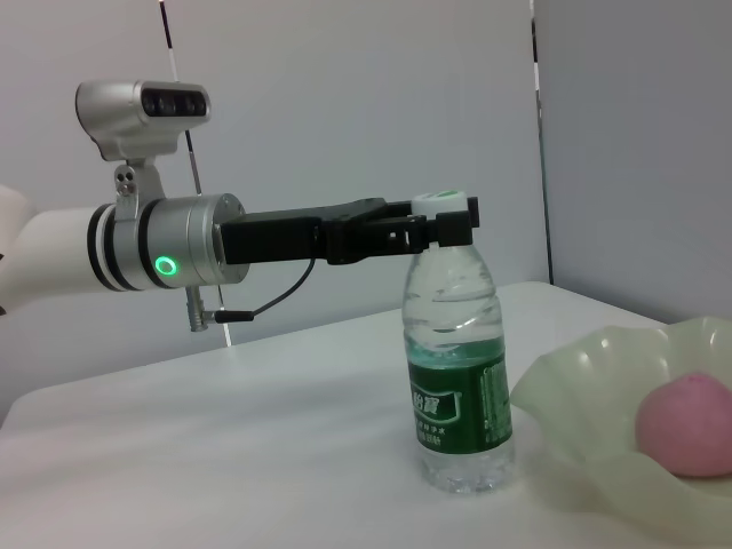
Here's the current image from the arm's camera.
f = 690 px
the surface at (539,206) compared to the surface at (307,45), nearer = the surface at (307,45)
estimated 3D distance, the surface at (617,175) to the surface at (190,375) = 0.47 m
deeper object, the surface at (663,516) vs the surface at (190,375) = the surface at (190,375)
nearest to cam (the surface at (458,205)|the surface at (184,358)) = the surface at (458,205)
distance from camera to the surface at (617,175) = 0.71 m
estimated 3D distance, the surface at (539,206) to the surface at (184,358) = 0.45 m
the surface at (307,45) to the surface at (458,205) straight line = 0.42 m
